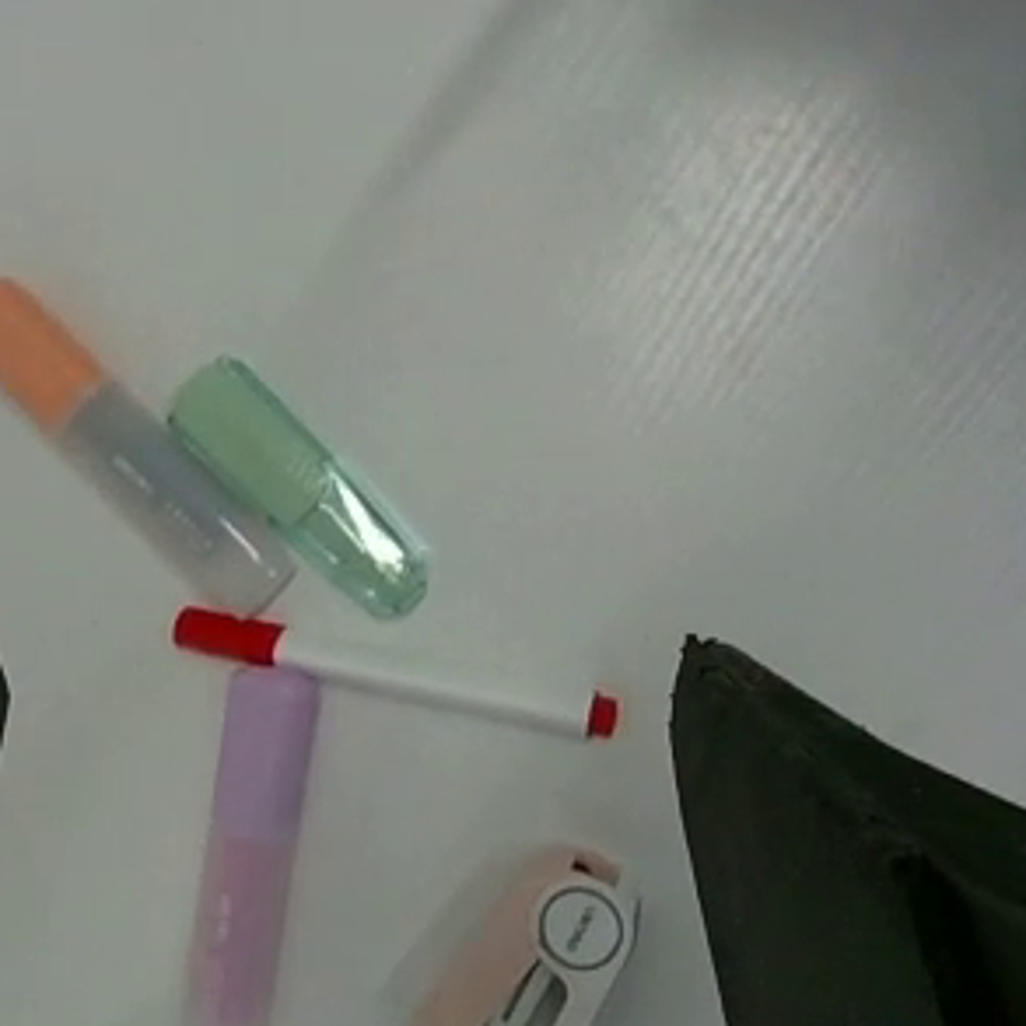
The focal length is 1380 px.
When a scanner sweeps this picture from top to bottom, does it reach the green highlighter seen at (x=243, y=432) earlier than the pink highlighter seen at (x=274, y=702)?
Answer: Yes.
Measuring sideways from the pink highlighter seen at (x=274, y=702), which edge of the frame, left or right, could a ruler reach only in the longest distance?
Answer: Right.
